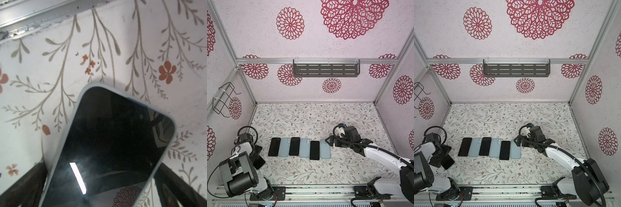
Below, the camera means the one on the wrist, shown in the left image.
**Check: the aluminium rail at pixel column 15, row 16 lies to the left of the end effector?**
Yes.

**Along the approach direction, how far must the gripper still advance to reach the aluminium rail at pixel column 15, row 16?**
48 millimetres.

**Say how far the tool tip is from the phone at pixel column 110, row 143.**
27 millimetres.

